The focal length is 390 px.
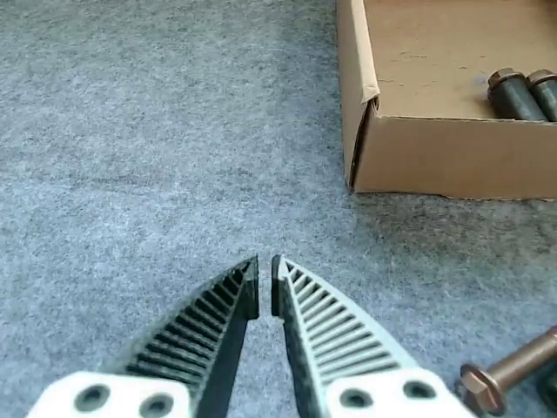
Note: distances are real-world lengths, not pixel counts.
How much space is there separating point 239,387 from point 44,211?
137 millimetres

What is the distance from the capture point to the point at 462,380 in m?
0.15

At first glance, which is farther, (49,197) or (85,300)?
(49,197)

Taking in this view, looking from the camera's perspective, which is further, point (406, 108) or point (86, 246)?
point (406, 108)

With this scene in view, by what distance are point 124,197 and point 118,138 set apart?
44 millimetres

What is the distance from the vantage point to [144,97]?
0.817 feet

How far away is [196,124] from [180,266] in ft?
0.30

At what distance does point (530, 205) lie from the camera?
195 millimetres

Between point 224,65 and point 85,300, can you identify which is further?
point 224,65

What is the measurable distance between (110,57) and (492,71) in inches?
9.85

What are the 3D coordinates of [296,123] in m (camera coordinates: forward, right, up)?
(0.231, 0.011, 0.050)

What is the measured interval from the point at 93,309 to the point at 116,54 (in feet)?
0.59

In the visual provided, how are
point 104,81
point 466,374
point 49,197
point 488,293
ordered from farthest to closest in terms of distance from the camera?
point 104,81, point 49,197, point 488,293, point 466,374

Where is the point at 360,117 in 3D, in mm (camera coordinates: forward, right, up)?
(161, 34, 37)

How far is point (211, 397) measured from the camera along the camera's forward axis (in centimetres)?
8.4

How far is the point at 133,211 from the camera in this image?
0.20 m

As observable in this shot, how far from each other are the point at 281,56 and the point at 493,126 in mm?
154

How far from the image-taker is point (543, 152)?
0.530 feet

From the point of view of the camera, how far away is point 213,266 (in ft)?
0.60

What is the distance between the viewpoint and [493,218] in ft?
0.63

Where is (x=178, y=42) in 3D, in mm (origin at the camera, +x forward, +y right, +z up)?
(275, -69, 116)

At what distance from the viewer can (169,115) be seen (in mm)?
240

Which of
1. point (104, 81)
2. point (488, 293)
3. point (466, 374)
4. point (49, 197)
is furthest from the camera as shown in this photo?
point (104, 81)
